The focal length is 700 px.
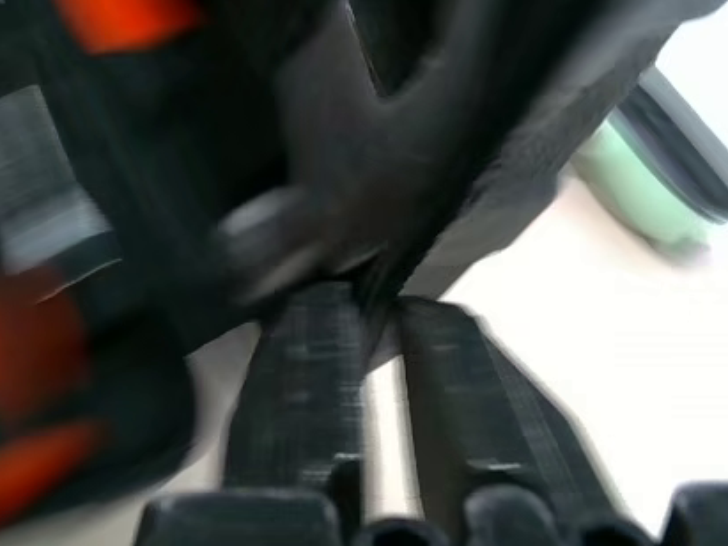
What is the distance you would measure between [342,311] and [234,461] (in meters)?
0.034

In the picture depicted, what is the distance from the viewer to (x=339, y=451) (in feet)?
0.227

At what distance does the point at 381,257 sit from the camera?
0.353 ft

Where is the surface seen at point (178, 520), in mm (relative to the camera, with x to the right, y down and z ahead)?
(-16, 21, 60)

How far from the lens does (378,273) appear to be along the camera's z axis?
4.28 inches

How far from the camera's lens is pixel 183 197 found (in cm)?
12.4

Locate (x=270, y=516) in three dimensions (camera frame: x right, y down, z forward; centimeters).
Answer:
(-0.8, 2.1, 6.0)

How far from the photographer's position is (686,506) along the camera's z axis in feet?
0.208

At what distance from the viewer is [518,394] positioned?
8.1cm

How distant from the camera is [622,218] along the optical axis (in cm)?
45.8

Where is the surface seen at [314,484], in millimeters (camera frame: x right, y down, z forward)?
(-5, 20, 67)

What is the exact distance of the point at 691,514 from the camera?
62 millimetres

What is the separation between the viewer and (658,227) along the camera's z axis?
47.9 cm
